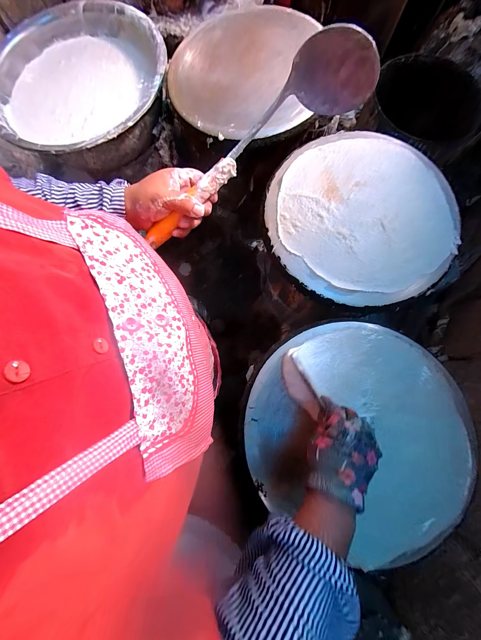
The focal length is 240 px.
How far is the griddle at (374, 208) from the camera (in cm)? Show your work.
Edges: (263, 219), (460, 219)
True size ≈ 38.4 cm
Apparent size = 460 − 263 = 197 px
Distance = focal length × true size ÷ apparent size = 240 × 38.4 ÷ 197 = 46.8 cm
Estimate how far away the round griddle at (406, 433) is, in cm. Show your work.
Edges: (361, 322), (361, 570)
True size ≈ 41.0 cm
Apparent size = 570 − 322 = 248 px
Distance = focal length × true size ÷ apparent size = 240 × 41.0 ÷ 248 = 39.7 cm
